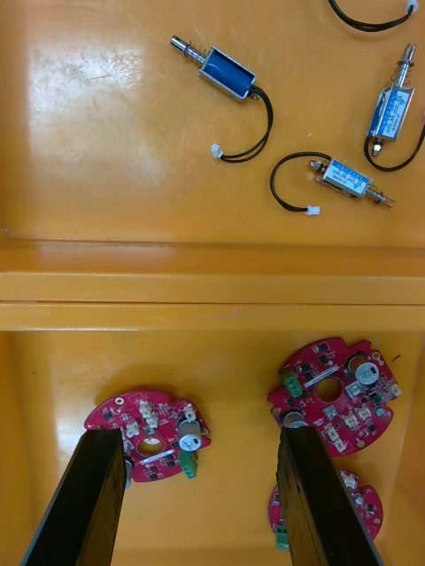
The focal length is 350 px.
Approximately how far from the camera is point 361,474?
0.284m

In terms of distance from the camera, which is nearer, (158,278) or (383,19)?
(158,278)

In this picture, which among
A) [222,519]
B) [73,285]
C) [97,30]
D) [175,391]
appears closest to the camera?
[73,285]

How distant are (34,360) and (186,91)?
20.8cm

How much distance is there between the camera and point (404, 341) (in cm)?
25.8

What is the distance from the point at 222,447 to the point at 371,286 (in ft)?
0.579

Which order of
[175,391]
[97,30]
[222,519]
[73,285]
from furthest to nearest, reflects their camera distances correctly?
[222,519] > [175,391] > [97,30] > [73,285]

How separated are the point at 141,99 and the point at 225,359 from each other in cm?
18.2

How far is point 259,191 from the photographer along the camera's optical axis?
226 mm

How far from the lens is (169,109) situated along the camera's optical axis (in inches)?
8.31

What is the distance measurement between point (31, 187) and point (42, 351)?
0.373 feet

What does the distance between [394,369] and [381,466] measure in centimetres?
8.8

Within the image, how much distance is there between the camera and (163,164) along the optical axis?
0.219m

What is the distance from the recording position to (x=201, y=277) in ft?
0.566

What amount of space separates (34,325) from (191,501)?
21.1 cm

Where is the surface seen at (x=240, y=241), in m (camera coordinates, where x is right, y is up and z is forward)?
(0.024, 0.022, 0.233)

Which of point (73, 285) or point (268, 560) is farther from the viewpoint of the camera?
point (268, 560)

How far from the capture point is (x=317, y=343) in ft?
0.828

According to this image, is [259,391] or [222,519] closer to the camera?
[259,391]

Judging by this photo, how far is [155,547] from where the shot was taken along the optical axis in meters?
0.296

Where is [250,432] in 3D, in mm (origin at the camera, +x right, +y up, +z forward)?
(36, -124, 270)

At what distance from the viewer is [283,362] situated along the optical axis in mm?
257

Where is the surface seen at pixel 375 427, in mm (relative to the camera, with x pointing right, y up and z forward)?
(128, -115, 258)
